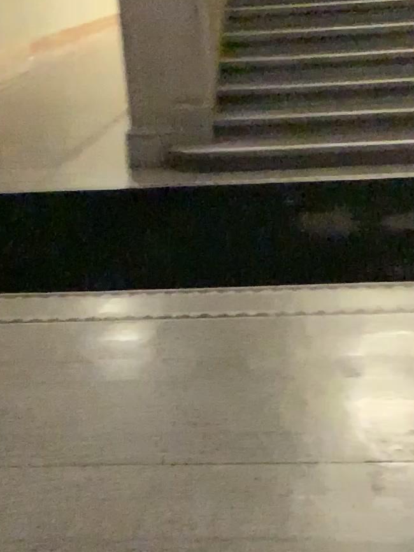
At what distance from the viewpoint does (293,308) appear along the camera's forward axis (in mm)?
4143

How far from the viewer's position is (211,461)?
2.97m

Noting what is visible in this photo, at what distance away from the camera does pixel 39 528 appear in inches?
106

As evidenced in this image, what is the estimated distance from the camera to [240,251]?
4.89 m

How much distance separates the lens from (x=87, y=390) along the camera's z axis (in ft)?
11.6

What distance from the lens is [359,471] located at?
284 centimetres
